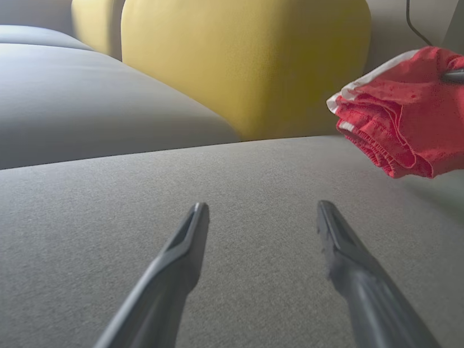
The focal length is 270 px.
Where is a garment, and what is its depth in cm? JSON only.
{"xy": [428, 118], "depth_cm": 30.2}
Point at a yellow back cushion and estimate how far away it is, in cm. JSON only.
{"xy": [244, 52], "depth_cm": 59.9}
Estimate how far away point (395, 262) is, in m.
0.208
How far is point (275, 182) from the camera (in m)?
0.287
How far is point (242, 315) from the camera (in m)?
0.146
